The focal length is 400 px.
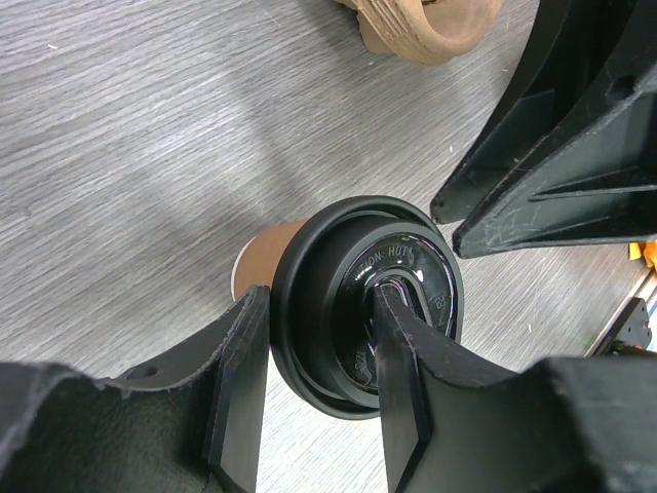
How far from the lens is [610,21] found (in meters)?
0.16

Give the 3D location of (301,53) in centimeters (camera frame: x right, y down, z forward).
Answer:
(-1.7, -11.4, 23.5)

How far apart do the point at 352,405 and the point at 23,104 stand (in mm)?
183

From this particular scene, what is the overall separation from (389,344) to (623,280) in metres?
0.52

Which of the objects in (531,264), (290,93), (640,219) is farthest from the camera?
(531,264)

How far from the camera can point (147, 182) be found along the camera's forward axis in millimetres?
196

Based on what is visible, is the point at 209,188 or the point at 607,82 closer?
the point at 607,82

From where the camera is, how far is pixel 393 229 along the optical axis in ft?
0.47

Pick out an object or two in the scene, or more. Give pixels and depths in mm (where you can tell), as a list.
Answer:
- lid (400, 277): 153 mm
- cardboard carrier (431, 26)

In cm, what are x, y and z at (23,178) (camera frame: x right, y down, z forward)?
(-13.0, -3.0, 16.9)

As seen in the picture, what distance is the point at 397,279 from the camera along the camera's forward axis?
0.496 feet

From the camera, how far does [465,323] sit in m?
0.33

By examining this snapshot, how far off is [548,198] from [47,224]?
21.2 centimetres

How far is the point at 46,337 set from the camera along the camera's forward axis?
17.8 centimetres

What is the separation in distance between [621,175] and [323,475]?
0.24 meters

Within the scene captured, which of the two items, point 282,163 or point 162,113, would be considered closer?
point 162,113

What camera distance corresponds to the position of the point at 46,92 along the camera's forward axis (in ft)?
0.56

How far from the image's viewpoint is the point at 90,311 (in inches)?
7.33
